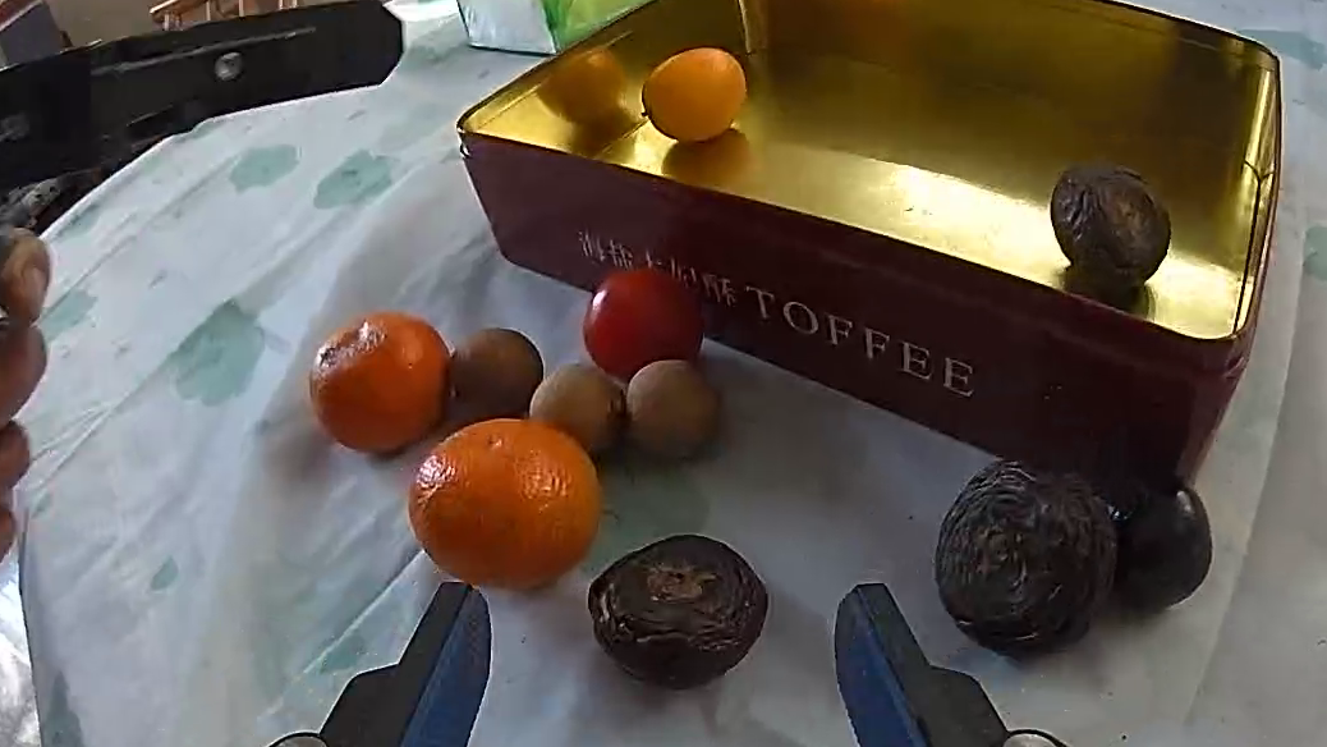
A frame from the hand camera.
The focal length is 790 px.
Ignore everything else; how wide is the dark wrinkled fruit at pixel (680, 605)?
32 millimeters
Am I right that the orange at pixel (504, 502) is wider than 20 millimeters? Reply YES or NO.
YES
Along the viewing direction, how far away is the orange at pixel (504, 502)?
158 millimeters
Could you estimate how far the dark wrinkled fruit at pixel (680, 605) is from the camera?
141 millimeters
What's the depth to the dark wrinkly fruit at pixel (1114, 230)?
188 millimeters
